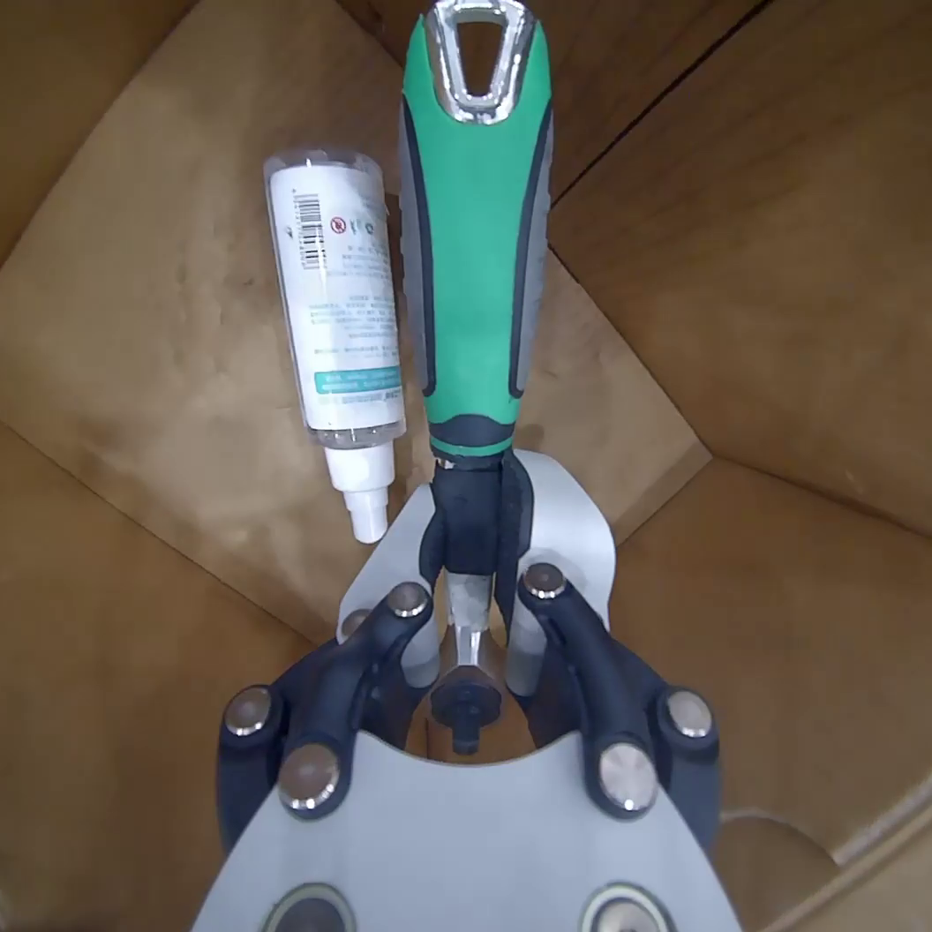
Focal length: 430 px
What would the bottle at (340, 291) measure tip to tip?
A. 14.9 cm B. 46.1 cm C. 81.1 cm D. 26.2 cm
A
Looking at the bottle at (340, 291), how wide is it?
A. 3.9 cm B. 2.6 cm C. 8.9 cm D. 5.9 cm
A
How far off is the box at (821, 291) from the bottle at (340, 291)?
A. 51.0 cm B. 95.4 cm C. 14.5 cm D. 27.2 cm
C
